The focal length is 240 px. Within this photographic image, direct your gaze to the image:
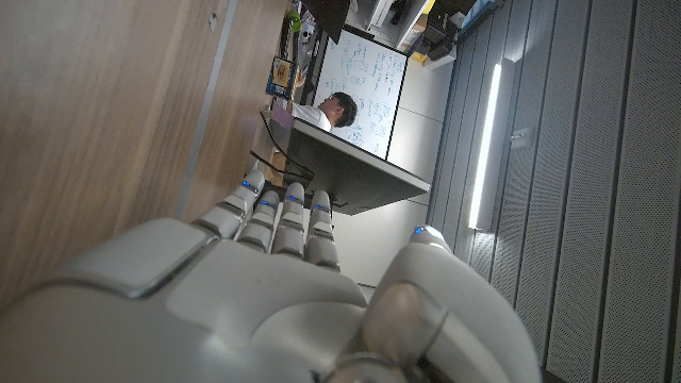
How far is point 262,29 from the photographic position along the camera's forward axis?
394 millimetres

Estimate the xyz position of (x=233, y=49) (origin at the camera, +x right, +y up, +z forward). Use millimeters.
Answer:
(-127, 170, 294)

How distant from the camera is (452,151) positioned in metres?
2.284

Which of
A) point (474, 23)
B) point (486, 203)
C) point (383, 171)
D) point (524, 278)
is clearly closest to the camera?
point (383, 171)

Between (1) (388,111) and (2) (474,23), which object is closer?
(1) (388,111)

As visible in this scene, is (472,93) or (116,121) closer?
(116,121)

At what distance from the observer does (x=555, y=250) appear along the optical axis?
125.9cm

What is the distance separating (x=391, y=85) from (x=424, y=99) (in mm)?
610

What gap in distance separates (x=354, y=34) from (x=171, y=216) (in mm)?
2319

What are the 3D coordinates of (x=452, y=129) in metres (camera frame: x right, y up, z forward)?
(1.170, 0.630, 2.361)

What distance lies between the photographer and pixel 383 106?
2.110 metres

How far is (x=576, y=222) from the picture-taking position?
1.199 m

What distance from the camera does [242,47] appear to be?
31.9 cm

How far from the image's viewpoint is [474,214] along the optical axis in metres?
1.715

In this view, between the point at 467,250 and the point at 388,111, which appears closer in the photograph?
the point at 467,250

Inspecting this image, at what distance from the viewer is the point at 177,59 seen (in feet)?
0.607

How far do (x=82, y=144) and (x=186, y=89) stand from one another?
10.6 cm

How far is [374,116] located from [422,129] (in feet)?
2.389

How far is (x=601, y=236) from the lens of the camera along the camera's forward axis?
1.093 m

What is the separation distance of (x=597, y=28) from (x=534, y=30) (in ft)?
1.507

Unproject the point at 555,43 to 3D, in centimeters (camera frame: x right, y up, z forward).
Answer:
(141.3, 91.5, 151.4)

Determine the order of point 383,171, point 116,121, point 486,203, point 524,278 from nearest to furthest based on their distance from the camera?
point 116,121 → point 383,171 → point 524,278 → point 486,203

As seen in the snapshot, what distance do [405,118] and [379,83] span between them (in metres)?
0.552
